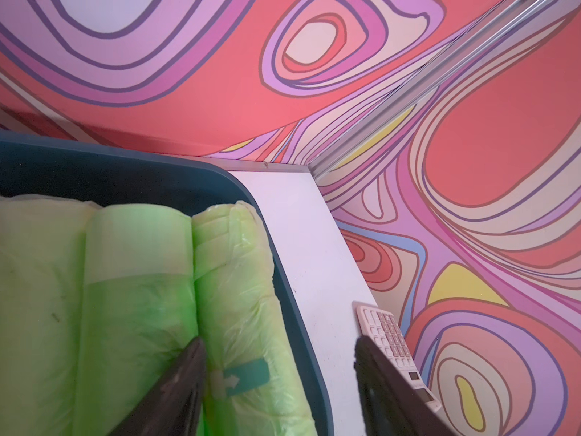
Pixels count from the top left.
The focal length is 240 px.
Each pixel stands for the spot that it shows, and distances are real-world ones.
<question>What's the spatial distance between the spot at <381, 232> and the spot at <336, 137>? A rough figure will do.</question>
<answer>About 8 in.</answer>
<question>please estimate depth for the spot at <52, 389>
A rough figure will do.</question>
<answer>About 3 in.</answer>
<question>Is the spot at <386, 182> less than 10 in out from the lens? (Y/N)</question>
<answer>N.</answer>
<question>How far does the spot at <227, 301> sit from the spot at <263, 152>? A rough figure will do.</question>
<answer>About 13 in.</answer>
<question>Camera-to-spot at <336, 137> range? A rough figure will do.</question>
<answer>About 20 in.</answer>
